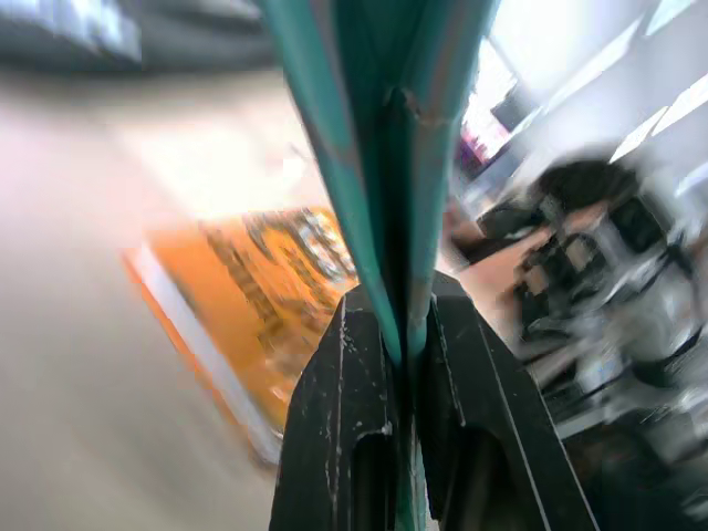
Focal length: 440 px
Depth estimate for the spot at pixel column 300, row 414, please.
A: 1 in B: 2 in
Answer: B
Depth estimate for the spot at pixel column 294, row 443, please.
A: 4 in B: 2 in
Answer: B
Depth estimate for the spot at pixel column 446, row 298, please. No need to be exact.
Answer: 3 in
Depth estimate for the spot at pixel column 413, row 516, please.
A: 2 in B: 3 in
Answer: B
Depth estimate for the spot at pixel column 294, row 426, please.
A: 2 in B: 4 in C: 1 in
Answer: A
